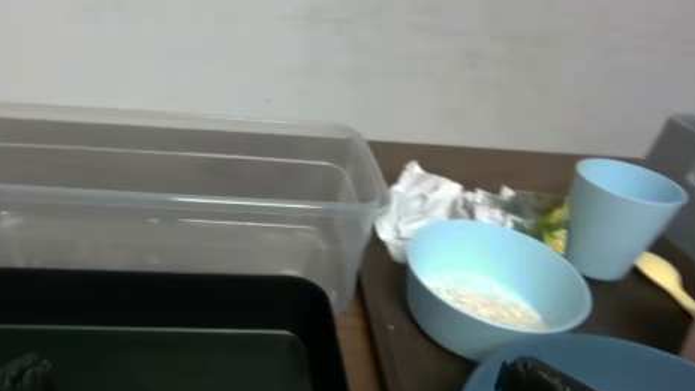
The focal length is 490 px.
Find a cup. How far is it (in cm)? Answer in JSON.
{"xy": [625, 199], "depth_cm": 35.5}
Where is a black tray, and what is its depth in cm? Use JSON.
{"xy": [192, 357], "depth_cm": 30.1}
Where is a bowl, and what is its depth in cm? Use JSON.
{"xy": [469, 255], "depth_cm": 37.8}
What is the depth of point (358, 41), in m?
0.566
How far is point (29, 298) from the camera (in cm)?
30.4
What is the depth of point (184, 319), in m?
0.320
